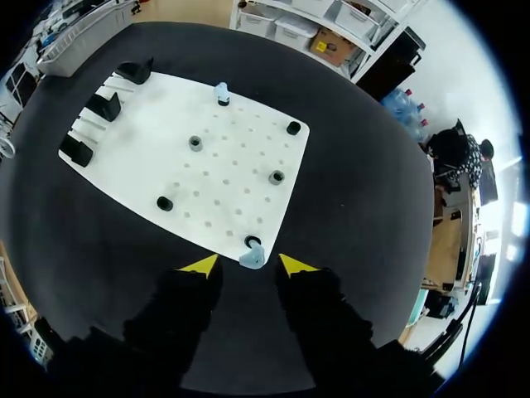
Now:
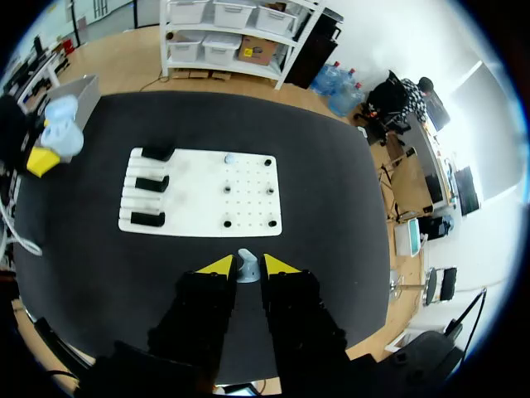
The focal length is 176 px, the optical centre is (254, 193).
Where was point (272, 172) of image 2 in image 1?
[294, 147]
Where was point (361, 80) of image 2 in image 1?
[428, 118]
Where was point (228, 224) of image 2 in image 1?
[168, 205]
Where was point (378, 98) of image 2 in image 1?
[439, 144]
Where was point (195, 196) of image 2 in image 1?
[145, 139]
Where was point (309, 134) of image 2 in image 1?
[371, 126]
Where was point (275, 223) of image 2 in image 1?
[258, 243]
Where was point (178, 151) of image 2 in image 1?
[161, 75]
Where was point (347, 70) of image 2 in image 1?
[417, 103]
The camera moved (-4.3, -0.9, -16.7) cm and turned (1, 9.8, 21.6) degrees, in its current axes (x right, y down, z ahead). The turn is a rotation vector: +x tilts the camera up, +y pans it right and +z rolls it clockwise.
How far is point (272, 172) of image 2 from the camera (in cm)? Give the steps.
Same point in image 1: (294, 147)
Lens distortion: small
Corrected for the turn = (294, 147) rotated by (-1, -9.8, -21.6) degrees = (245, 145)
Shift in x = 245 - 272 = -27 px
Pixels from centre = 245 - 254 = -9 px
Depth = (focal length * move right - pixels from centre * move ahead) / shift = (176 * (-4.3) - (-9) * (-16.7)) / (-27) = (-756.8 - 150.3) / (-27) = -907.1 / (-27) = 33.6 cm
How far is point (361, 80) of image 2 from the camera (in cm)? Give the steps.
Same point in image 1: (428, 118)
Lens distortion: too large to triangulate
Estimated depth ≈ 160.6 cm
